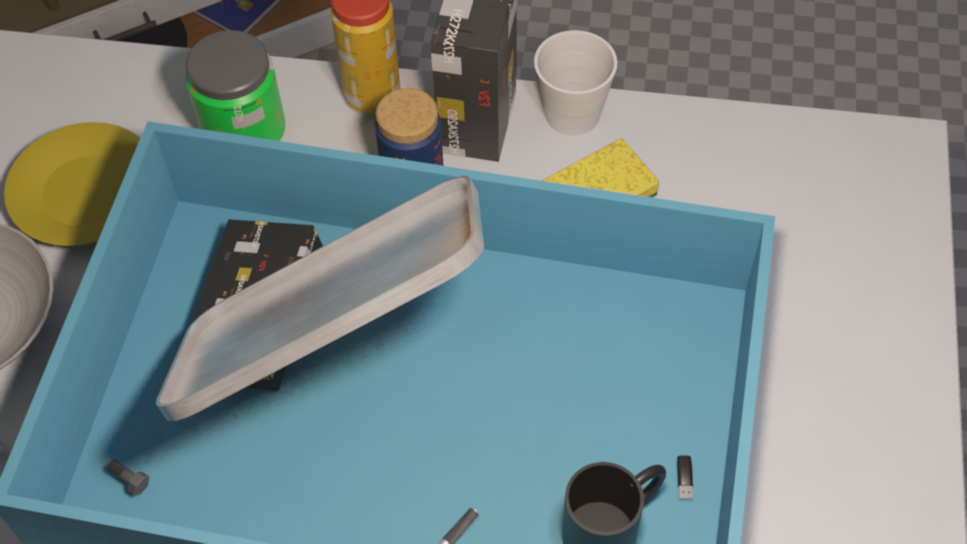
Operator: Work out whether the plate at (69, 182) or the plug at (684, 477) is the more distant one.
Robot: the plate
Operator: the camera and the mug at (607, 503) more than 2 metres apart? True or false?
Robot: false
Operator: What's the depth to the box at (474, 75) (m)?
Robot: 1.36 metres
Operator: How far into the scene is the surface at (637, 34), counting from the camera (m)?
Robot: 2.67 metres
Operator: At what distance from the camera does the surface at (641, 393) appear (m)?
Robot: 1.32 metres
